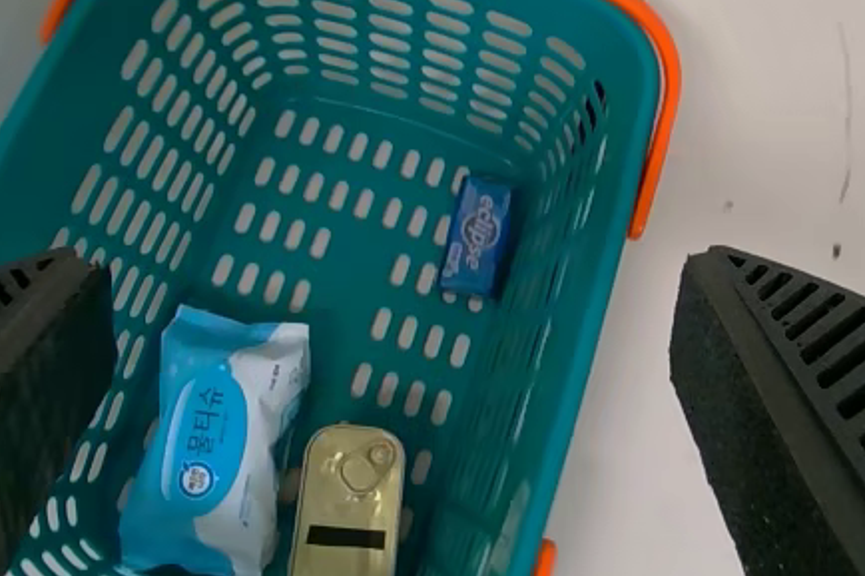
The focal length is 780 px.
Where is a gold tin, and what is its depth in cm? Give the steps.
Location: (345, 521)
Edges: (296, 519), (399, 529)
Size in pixels = √((399 - 296)² + (529 - 519)²) = 103 px
Physical size ≈ 5.7 cm
Depth = focal length × physical size / size in pixels = 780 × 5.7 / 103 = 43.2 cm
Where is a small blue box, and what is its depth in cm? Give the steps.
Location: (479, 238)
Edges: (465, 293), (492, 183)
Size in pixels = √((492 - 465)² + (293 - 183)²) = 113 px
Physical size ≈ 7.5 cm
Depth = focal length × physical size / size in pixels = 780 × 7.5 / 113 = 51.8 cm
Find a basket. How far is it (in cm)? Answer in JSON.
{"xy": [30, 134], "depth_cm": 32.3}
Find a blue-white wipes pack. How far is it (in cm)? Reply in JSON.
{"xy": [214, 441], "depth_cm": 42.6}
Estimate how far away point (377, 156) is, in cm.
54.0
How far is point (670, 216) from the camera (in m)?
0.39
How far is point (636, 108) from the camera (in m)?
0.34
